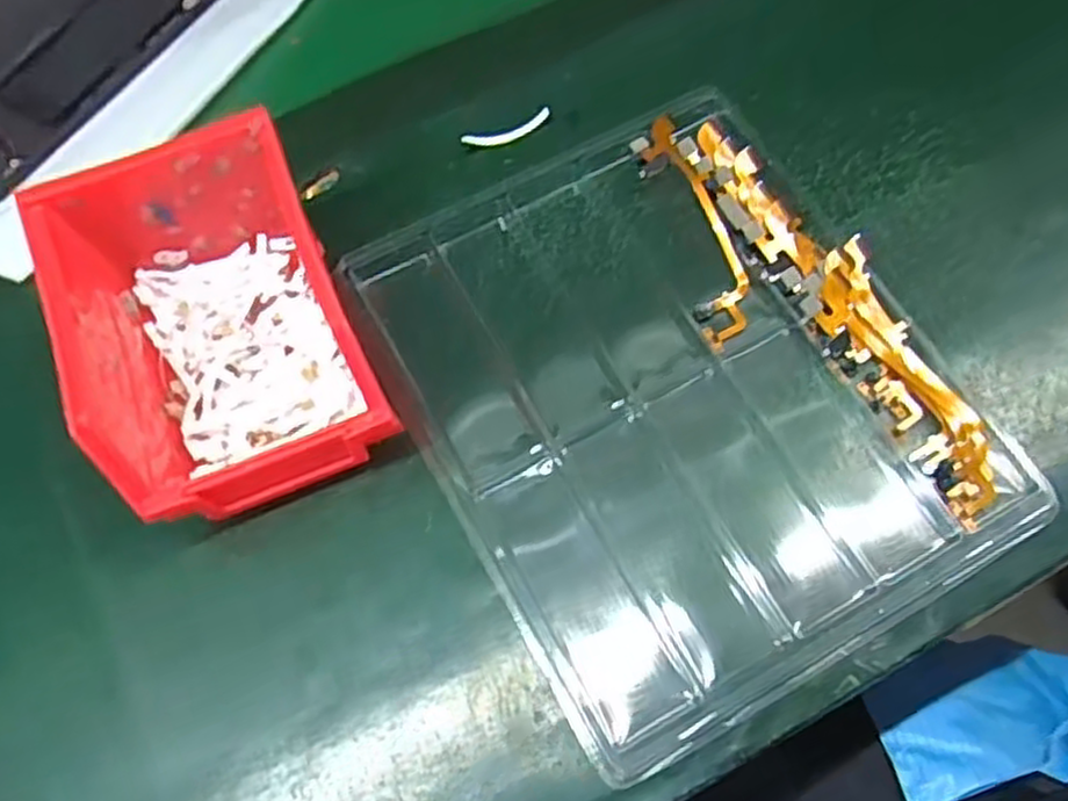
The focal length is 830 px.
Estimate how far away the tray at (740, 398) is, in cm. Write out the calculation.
Edge pixels: (549, 161), (845, 657)
Physical span ~ 26.2 cm
Span in the image = sqrt((845 - 549)**2 + (657 - 161)**2) = 578 px
Depth = focal length * physical span / span in the image = 830 * 26.2 / 578 = 37.6 cm
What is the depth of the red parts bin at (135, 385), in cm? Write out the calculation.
Edge pixels: (129, 157), (264, 505)
Physical span ~ 15.9 cm
Span in the image = sqrt((264 - 129)**2 + (505 - 157)**2) = 373 px
Depth = focal length * physical span / span in the image = 830 * 15.9 / 373 = 35.4 cm
